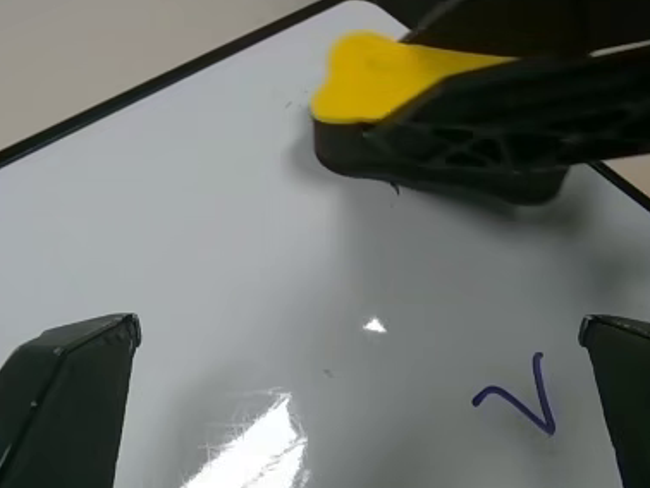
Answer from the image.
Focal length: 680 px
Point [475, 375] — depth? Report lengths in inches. Approx. 6.4 inches.
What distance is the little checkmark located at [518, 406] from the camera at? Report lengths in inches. Approx. 6.3 inches.
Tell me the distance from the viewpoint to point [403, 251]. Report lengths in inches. Approx. 7.1 inches.
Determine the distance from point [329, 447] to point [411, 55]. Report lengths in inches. Approx. 3.9 inches.
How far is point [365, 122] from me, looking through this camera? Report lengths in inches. Approx. 6.5 inches.
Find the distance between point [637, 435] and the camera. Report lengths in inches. Approx. 3.5 inches.
